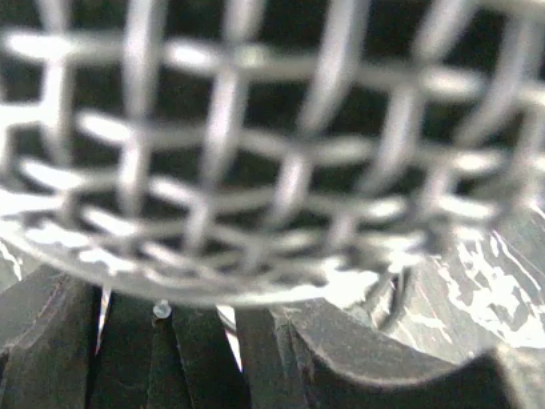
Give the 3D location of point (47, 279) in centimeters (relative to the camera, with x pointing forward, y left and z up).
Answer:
(10.4, 4.2, -1.4)

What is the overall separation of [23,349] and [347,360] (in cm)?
4.1

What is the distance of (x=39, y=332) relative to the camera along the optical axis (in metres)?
0.080

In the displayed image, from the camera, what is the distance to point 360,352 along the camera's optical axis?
7.8 centimetres

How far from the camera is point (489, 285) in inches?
16.42

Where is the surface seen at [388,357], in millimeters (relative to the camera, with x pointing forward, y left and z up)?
(77, -14, -19)

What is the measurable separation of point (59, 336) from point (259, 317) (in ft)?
0.121

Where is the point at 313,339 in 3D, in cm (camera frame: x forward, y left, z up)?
(8.3, -0.5, -1.9)

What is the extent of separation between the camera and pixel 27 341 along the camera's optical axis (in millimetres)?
75

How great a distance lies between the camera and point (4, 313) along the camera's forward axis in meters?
0.087

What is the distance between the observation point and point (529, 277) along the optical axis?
428 millimetres

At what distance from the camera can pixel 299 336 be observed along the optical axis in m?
0.085

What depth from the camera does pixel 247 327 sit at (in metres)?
0.118

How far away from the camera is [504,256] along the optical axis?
0.429 m

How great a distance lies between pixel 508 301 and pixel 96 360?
1.165ft

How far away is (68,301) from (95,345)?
0.032 meters
